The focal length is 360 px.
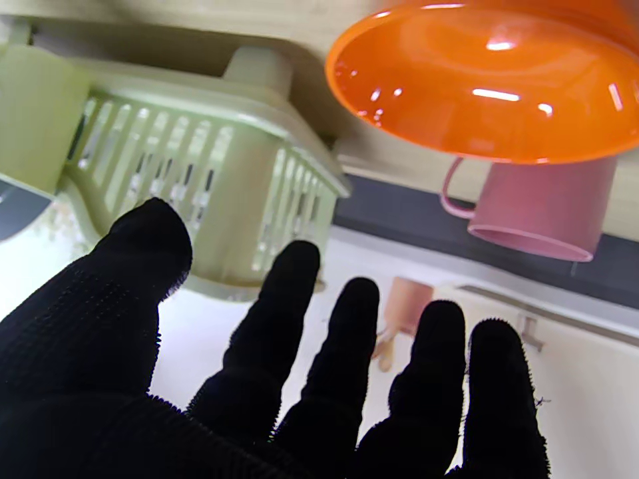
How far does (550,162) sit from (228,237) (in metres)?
0.210

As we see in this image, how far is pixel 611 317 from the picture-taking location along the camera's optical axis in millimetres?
524

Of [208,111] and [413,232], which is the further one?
[413,232]

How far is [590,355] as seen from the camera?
0.525 m

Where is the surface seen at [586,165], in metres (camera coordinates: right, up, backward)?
(0.167, 0.046, -0.235)

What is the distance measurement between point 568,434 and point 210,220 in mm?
571

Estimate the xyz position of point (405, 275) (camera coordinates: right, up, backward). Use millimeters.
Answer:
(147, -63, -638)

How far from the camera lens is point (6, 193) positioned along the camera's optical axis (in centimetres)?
32.9

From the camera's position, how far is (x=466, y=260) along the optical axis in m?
0.596

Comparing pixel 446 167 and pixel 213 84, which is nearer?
pixel 213 84

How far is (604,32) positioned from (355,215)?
0.560 m

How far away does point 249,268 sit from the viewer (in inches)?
11.03

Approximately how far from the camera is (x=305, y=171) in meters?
0.350

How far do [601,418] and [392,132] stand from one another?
0.529 m

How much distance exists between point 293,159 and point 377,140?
0.150 m

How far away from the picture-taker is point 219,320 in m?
0.736

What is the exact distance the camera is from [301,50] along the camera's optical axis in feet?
0.903

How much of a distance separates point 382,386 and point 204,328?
1.227 ft

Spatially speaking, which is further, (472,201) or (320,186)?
(472,201)

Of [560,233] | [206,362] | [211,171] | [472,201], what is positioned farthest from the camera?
[206,362]

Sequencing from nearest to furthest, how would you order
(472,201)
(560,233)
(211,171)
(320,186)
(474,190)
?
(560,233) < (211,171) < (320,186) < (474,190) < (472,201)

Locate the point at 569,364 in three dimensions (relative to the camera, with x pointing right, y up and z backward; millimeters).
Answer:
(357, -179, -530)

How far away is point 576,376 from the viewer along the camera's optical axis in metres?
0.525
